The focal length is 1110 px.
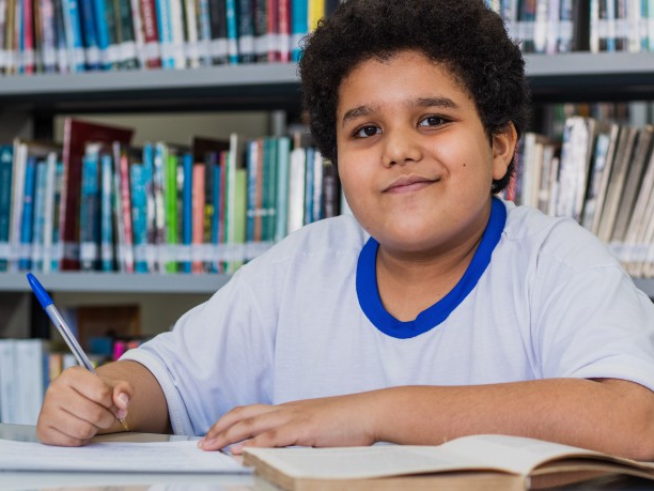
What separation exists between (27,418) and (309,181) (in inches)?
32.3

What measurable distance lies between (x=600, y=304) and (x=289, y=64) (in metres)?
1.06

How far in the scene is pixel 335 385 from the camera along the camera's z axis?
4.65 ft

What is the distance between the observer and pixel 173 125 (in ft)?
12.4

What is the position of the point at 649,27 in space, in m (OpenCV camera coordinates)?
(0.56, -0.38, 1.91)

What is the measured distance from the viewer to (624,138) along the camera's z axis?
1.94 meters

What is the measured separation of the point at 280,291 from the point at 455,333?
10.8 inches

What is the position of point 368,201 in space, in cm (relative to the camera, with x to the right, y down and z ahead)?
(5, -5, 138)

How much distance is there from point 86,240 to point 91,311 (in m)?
0.24

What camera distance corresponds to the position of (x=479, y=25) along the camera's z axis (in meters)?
1.44

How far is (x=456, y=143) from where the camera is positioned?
1.35m

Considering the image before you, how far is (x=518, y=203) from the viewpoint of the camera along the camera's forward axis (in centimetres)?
200

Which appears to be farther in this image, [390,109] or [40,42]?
[40,42]

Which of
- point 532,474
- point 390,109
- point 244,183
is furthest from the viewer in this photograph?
point 244,183

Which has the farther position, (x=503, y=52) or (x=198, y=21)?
(x=198, y=21)

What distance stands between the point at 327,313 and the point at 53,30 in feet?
3.91

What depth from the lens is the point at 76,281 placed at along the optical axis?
2.22 m

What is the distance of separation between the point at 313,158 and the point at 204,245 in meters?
0.28

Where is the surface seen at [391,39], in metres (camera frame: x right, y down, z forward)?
(0.08, -0.26, 1.39)

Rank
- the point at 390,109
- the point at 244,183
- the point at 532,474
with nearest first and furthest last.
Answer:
the point at 532,474
the point at 390,109
the point at 244,183

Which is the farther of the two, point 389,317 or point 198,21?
point 198,21

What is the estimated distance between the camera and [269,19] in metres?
2.15

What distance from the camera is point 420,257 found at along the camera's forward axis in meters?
1.42
